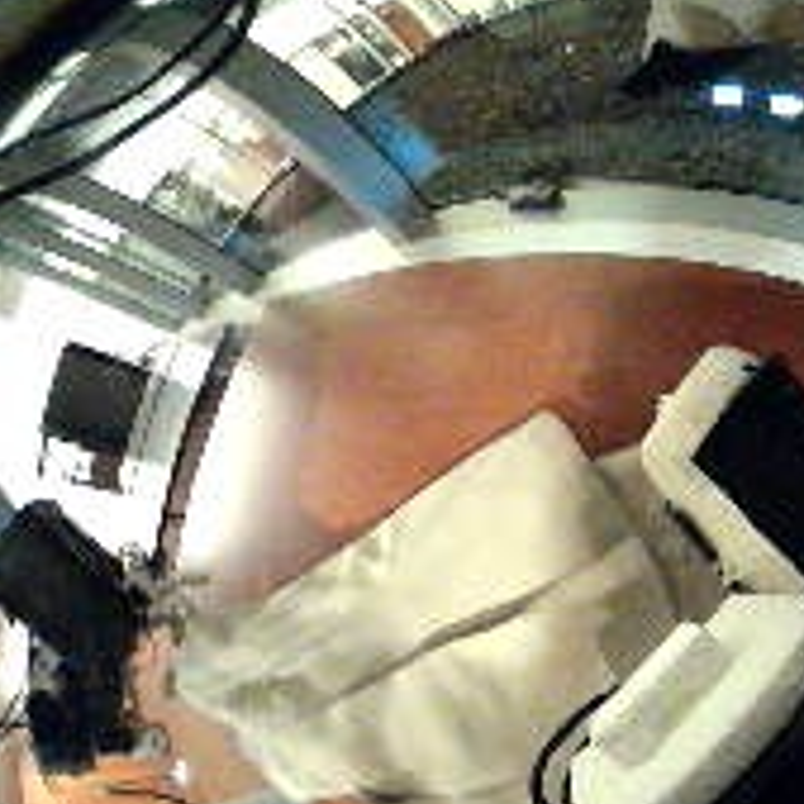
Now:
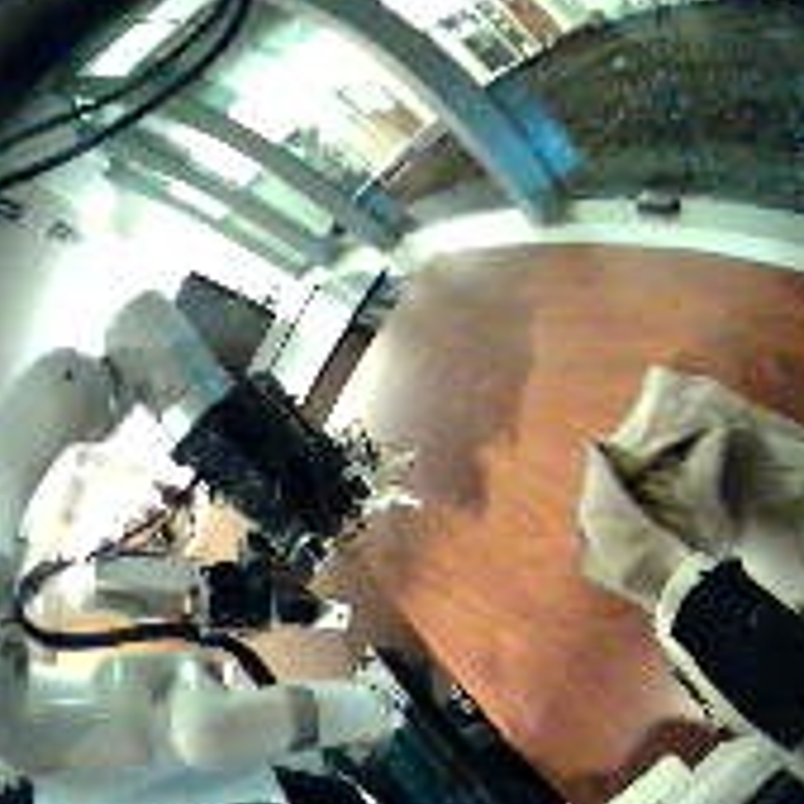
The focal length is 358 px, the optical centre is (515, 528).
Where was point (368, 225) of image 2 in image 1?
[232, 270]
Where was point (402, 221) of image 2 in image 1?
[265, 258]
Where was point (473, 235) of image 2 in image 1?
[333, 265]
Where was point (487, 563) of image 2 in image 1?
hidden
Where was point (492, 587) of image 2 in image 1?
hidden
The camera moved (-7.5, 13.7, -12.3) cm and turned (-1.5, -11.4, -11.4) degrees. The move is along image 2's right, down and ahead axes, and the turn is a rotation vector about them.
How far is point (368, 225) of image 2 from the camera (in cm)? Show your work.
Same point in image 1: (232, 270)
Lens distortion: too large to triangulate
Estimated depth ≈ 157.9 cm
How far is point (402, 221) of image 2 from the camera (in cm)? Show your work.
Same point in image 1: (265, 258)
Lens distortion: too large to triangulate
Estimated depth ≈ 171.3 cm
